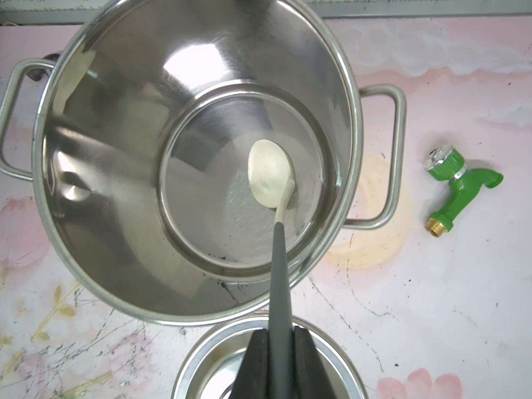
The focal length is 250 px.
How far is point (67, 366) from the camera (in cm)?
35.9
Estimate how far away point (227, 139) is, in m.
0.36
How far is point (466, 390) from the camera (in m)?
0.30
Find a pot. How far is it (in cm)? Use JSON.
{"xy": [101, 158], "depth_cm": 26.0}
